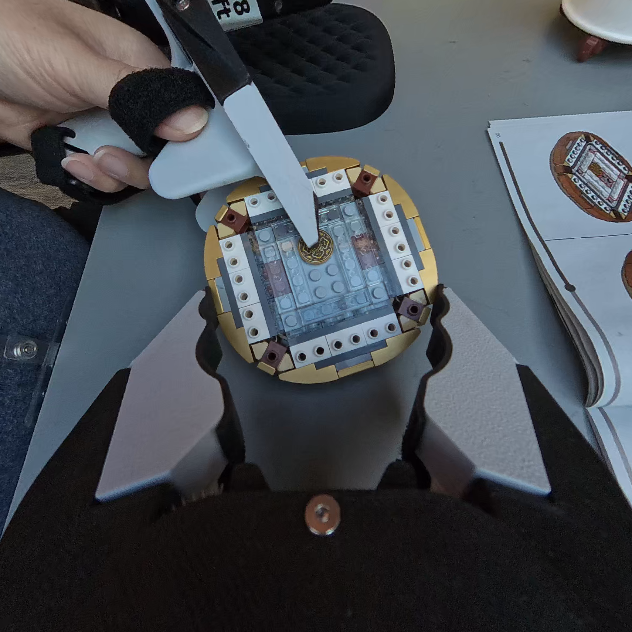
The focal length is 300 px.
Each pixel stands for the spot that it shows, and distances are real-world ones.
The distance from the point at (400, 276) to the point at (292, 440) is 9.2 cm.
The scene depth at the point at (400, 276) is 13.1 cm.
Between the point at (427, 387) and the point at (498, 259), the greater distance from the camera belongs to the point at (498, 259).
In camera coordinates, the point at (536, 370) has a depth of 14.5 cm.
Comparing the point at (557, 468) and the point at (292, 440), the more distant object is the point at (292, 440).
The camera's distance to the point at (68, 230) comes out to 20.5 cm.
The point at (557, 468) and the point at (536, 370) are 10.6 cm apart.
